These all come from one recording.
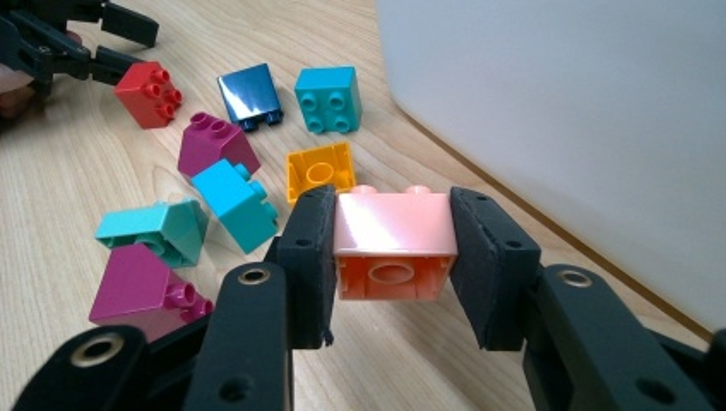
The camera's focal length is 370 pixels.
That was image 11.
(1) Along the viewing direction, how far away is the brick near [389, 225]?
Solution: around 3.9 in
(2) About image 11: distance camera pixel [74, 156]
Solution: around 9.9 in
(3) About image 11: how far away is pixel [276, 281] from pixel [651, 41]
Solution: around 3.8 in
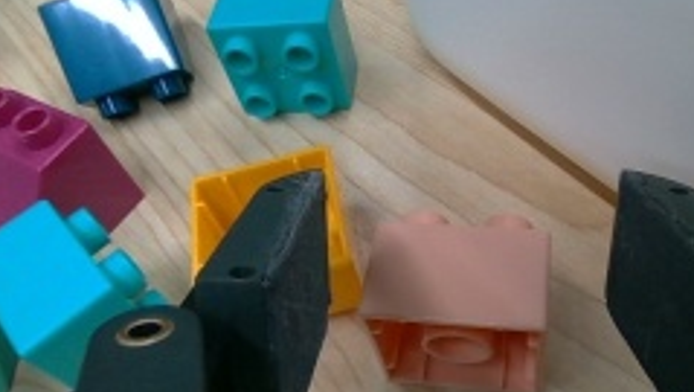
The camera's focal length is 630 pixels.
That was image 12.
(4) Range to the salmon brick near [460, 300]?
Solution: around 4.1 in
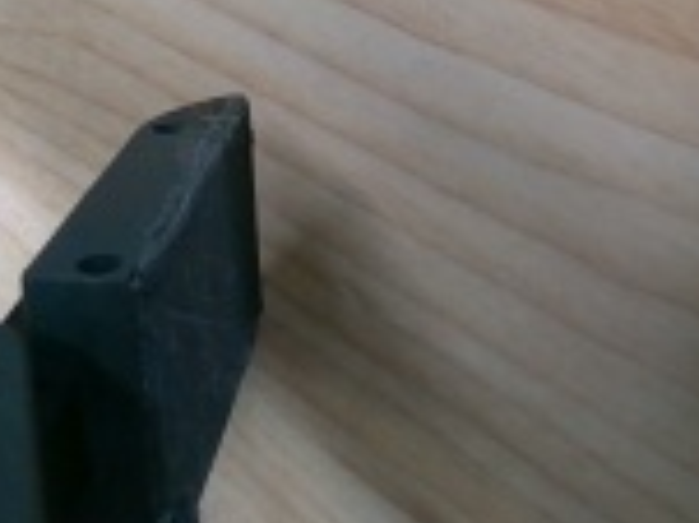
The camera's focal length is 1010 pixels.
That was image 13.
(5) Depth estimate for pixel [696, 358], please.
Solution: around 4.1 in
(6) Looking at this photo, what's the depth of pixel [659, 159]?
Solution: around 4.4 in
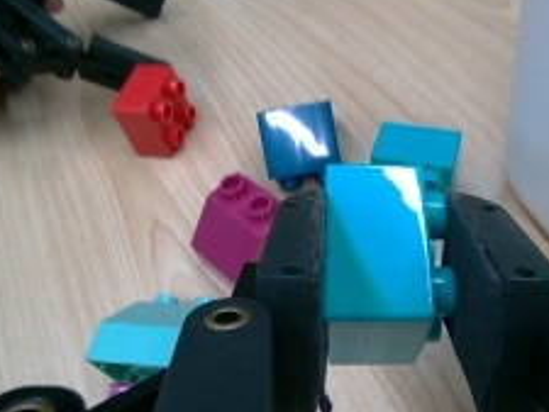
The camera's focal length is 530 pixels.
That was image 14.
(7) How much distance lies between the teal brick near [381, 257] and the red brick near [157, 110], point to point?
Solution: around 6.9 in
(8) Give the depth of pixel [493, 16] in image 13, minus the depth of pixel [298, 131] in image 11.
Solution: -4.3 in
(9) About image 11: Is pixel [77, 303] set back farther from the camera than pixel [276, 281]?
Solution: yes
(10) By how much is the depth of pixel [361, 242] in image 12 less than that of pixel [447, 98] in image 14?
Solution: 3.9 in
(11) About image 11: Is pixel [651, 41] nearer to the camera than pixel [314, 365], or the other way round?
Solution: pixel [651, 41]
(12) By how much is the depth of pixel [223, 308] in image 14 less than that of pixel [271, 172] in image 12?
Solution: 2.5 in
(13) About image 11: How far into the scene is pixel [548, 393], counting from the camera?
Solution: around 2.5 in
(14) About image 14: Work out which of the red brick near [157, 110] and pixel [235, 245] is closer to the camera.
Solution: pixel [235, 245]
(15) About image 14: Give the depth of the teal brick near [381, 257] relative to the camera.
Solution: around 3.8 in
